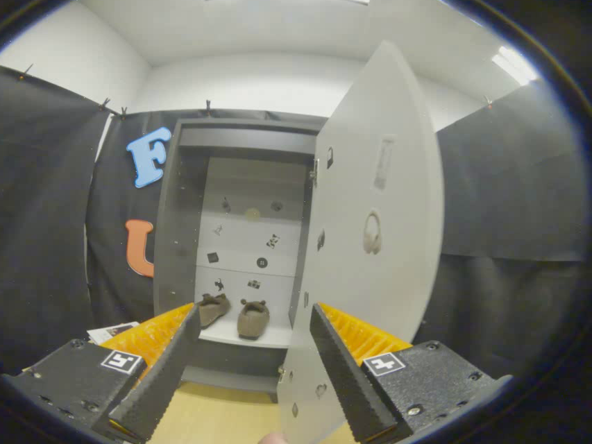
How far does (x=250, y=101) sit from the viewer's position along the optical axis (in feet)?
4.137

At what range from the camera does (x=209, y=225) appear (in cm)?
74.8

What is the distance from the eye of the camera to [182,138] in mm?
491

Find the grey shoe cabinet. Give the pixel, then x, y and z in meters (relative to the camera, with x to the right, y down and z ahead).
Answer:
(182, 195), at (-0.315, -0.085, 0.569)

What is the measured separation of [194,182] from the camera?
2.139 feet

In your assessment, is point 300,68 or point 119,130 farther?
point 300,68

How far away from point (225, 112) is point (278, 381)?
1377 mm

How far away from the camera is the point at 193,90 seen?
1.243 meters

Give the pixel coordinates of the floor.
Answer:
(219, 418)

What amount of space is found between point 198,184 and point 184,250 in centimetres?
25.6

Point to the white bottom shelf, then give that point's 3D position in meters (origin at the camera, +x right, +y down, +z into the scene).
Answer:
[248, 336], at (-0.115, 0.366, 0.531)

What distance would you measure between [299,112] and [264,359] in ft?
4.526

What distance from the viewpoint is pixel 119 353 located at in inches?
2.25

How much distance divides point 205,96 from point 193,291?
1.439 metres

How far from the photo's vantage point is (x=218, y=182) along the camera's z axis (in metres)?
0.764

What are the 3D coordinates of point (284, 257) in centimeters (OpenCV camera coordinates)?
(-3.6, 14.3, 77.3)

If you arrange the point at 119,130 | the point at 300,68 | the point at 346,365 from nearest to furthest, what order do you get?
the point at 346,365 < the point at 119,130 < the point at 300,68

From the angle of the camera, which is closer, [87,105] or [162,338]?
[162,338]

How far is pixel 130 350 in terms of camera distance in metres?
0.069

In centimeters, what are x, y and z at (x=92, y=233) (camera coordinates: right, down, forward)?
(-105.5, 7.6, 81.0)
